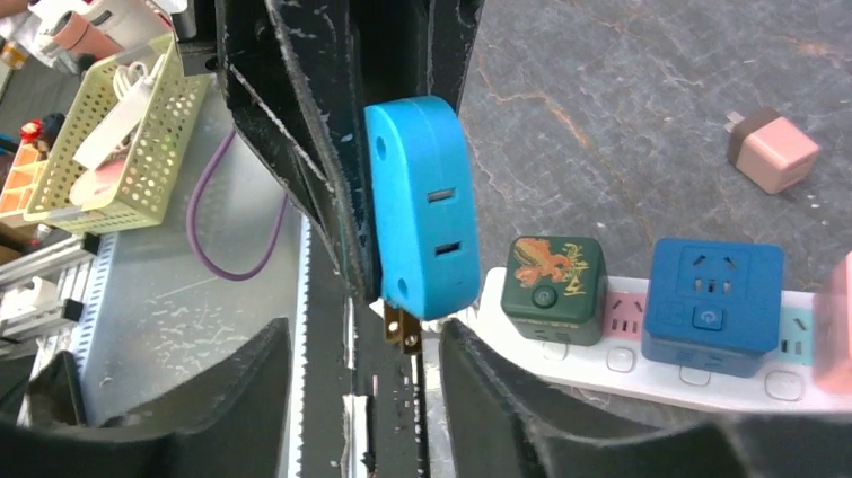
In pixel coordinates, is x of the white power strip minus x of the blue cube adapter positive or negative?
positive

If the camera's far clipping plane were pulled steadily inward, which of the green cube at [554, 288] or the blue cube adapter would get clipped first?
the green cube

If this image were shown on a transparent display and viewed from its back, is the white power strip to the left or right of the blue cube adapter?
left

